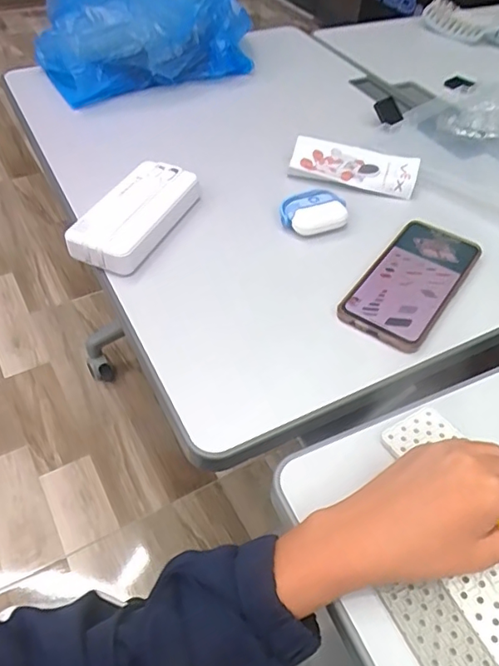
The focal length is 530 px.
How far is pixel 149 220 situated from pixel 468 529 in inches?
14.10

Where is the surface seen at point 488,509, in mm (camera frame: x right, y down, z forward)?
(132, 97, 293)

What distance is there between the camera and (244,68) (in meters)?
0.755

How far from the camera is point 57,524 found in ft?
3.116

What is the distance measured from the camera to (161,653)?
295 mm

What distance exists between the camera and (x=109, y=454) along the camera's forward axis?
1.049 m

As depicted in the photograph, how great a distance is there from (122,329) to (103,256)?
631 millimetres

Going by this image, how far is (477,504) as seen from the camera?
29.3cm

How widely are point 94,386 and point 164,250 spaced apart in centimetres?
71.6

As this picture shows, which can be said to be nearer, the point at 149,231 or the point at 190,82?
the point at 149,231

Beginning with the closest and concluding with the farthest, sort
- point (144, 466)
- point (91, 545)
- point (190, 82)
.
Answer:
point (190, 82) → point (91, 545) → point (144, 466)

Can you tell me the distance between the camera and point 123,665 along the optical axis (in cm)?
30.2

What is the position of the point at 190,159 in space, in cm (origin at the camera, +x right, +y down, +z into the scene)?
(-9.9, -29.4, 89.8)

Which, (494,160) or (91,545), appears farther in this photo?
(91,545)

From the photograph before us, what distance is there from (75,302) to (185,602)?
108.1 centimetres

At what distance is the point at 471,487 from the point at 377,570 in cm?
7.0

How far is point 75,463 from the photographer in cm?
103.0

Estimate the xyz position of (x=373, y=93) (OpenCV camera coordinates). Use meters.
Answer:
(0.184, -0.354, 0.784)

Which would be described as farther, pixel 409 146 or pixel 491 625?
pixel 409 146

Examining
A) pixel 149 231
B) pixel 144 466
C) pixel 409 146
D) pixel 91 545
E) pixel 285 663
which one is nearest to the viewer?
pixel 285 663

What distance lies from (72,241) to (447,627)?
405mm

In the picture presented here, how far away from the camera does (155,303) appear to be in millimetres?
519

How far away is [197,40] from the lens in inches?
27.65
